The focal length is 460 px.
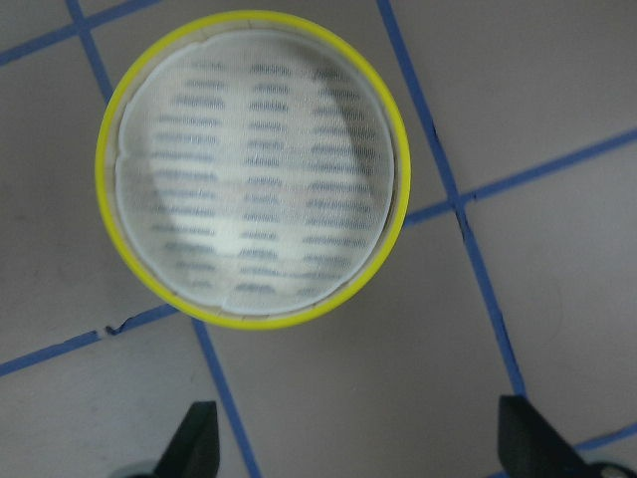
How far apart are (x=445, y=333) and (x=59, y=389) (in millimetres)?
334

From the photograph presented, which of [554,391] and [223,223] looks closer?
[223,223]

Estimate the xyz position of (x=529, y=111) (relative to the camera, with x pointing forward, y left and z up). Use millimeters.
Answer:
(374, -167, 102)

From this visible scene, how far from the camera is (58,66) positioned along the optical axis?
0.37 m

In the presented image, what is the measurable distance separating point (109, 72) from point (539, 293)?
1.313ft

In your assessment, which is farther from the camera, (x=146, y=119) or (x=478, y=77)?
(x=478, y=77)

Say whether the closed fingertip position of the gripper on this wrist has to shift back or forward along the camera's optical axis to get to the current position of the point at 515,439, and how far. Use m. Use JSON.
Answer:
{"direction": "back", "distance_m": 0.027}

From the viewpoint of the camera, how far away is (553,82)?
0.37 meters

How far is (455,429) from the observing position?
0.40m

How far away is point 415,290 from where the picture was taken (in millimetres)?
387

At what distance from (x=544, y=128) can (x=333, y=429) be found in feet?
1.01

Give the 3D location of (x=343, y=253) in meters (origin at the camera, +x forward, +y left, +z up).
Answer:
(0.362, -0.015, -0.014)

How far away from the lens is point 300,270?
363mm

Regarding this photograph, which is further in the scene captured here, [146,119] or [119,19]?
[119,19]

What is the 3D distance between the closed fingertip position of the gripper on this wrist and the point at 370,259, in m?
0.20

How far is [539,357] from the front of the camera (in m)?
0.39

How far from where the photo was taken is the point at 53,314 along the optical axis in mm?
388

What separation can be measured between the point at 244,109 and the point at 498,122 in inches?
8.07

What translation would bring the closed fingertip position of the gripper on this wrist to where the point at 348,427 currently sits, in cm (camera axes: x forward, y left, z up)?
(23.6, -1.0, -10.5)

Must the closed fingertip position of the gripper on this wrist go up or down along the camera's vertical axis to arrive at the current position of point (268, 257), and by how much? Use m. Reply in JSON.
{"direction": "up", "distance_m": 0.043}

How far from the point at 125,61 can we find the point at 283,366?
0.28 meters

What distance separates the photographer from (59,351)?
390 mm

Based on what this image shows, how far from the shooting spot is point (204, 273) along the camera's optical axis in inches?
14.16

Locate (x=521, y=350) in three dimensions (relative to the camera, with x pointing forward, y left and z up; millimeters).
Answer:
(390, -167, -97)

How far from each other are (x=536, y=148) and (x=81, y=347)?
41.6cm
